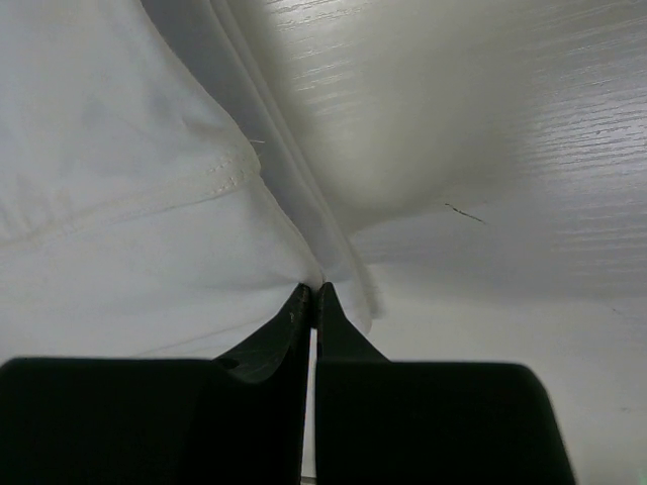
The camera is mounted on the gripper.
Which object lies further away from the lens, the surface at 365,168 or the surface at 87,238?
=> The surface at 87,238.
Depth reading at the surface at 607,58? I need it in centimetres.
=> 10.9 cm.
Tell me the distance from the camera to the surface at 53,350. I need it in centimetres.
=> 26.4 cm.
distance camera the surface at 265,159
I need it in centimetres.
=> 14.8 cm.
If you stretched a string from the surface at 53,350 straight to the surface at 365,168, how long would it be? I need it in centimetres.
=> 25.3 cm.
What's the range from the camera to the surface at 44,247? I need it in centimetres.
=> 19.3 cm.
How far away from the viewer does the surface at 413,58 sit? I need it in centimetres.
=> 11.9 cm.
